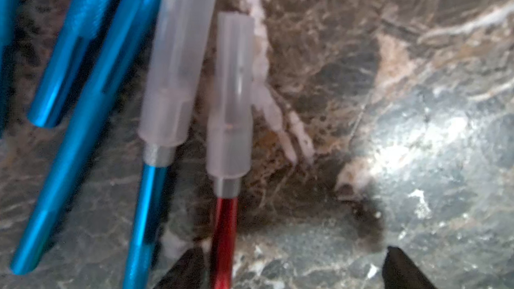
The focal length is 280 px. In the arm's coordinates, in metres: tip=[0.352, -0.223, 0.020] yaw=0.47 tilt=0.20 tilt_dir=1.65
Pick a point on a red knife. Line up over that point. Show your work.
Red knife: pixel (222, 272)
Spot straight below the gripper: (291, 252)
Error right in the image: about -0.023 m
Error up in the image: about 0.001 m
Image right, in the arm's axes = (cos(yaw), sin(yaw)) = (cos(0.47), sin(0.47)) = (0.892, 0.453)
Image up, in the arm's axes = (-sin(yaw), cos(yaw)) = (-0.453, 0.892)
Move = error right * image right + error up * image up = -0.023 * (0.892, 0.453) + 0.001 * (-0.453, 0.892) = (-0.021, -0.010) m
Target = tip + move = (0.352, -0.223) + (-0.021, -0.010) = (0.331, -0.233) m
Length of the move = sqrt((-0.021)^2 + (-0.010)^2) = 0.023 m
Lined up to begin with (within 0.02 m)? 0.023 >= 0.02, so no
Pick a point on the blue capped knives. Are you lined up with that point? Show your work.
Blue capped knives: pixel (93, 123)
Spot straight below the gripper: (291, 252)
Error right in the image: about -0.052 m
Error up in the image: about 0.051 m
Image right, in the arm's axes = (cos(yaw), sin(yaw)) = (cos(0.47), sin(0.47)) = (0.892, 0.453)
Image up, in the arm's axes = (-sin(yaw), cos(yaw)) = (-0.453, 0.892)
Move = error right * image right + error up * image up = -0.052 * (0.892, 0.453) + 0.051 * (-0.453, 0.892) = (-0.069, 0.022) m
Target = tip + move = (0.352, -0.223) + (-0.069, 0.022) = (0.283, -0.201) m
Length of the move = sqrt((-0.069)^2 + 0.022^2) = 0.072 m
Lined up (within 0.02 m)? 0.072 >= 0.02, so no
